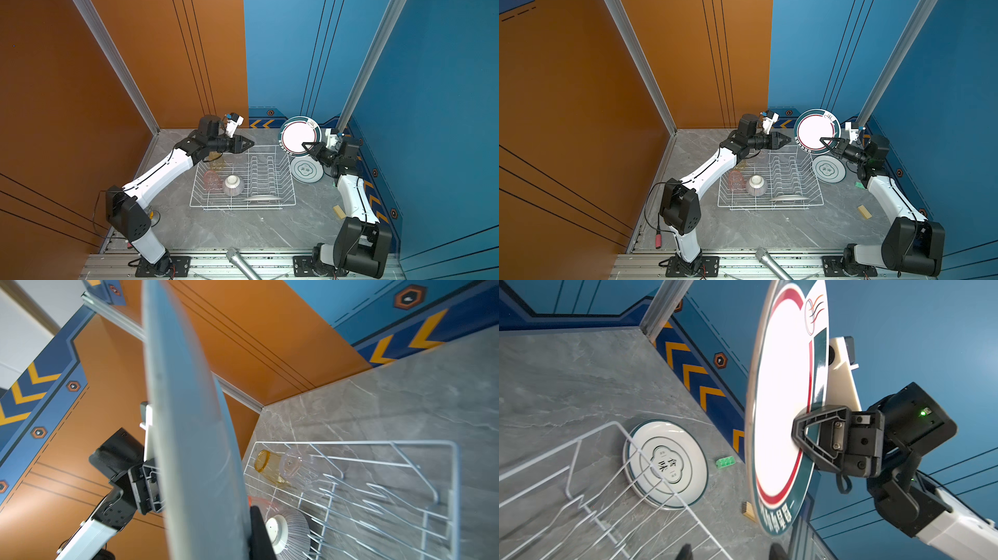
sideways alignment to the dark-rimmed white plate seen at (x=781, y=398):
right by 39 millimeters
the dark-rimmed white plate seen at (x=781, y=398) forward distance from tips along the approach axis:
103 millimeters
